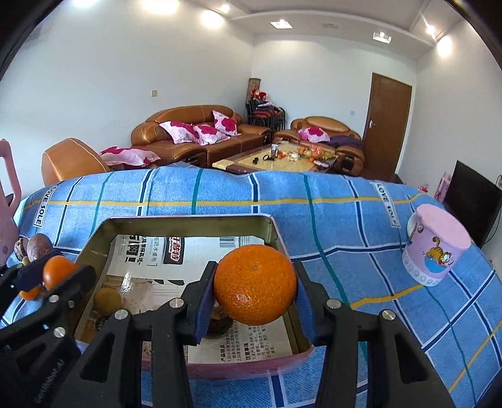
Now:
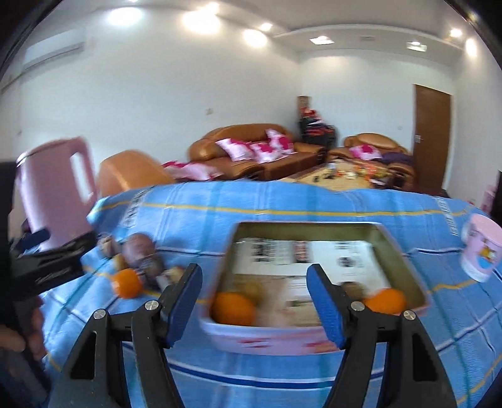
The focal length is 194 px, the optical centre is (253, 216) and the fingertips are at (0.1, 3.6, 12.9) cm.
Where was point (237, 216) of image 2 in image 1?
[121, 210]
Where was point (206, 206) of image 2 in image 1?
[95, 200]
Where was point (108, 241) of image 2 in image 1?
[20, 244]
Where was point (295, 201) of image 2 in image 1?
[182, 190]
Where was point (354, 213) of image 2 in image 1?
[251, 202]
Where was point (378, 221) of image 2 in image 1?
[278, 212]
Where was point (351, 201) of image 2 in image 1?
[250, 187]
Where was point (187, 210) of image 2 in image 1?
[80, 206]
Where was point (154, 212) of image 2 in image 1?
[56, 210]
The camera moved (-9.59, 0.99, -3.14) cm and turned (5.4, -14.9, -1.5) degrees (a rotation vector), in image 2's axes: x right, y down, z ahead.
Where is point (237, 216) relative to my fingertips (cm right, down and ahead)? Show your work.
In image 1: (121, 210)
Lens distortion: too large to triangulate
Depth by eye ≈ 29.0 cm
Right of the camera = (x - centre x) · depth / focal length = (237 - 253) · 29.0 / 194 = -2.4 cm
Down from the camera = (y - centre y) · depth / focal length = (216 - 216) · 29.0 / 194 = 0.0 cm
From the fingertips = (right, down, depth) - fingertips = (-2.4, 0.0, 29.0) - (0.1, 3.6, 12.9) = (-2.5, -3.6, 16.1) cm
Would the fingertips close on that exact spot? no
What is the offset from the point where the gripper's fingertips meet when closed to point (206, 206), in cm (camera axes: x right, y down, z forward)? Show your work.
In image 1: (95, 200)
Lens distortion: too large to triangulate
Depth by eye ≈ 30.2 cm
Right of the camera = (x - centre x) · depth / focal length = (206 - 253) · 30.2 / 194 = -7.3 cm
Down from the camera = (y - centre y) · depth / focal length = (206 - 216) · 30.2 / 194 = -1.6 cm
From the fingertips = (right, down, depth) - fingertips = (-7.3, -1.6, 30.2) - (0.1, 3.6, 12.9) = (-7.4, -5.2, 17.3) cm
Would the fingertips close on that exact spot? no
